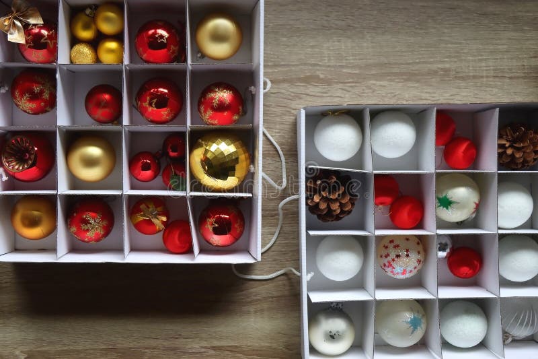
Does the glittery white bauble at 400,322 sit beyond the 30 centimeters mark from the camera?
yes

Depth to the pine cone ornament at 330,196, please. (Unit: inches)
That's 25.5 inches.

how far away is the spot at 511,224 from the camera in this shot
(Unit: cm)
Looks like 66.8 centimeters.

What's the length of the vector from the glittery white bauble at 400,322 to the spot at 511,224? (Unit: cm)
My estimate is 19.2 centimeters.

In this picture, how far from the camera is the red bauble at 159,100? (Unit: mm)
It's about 633 millimeters away.

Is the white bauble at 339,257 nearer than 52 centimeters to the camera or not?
no

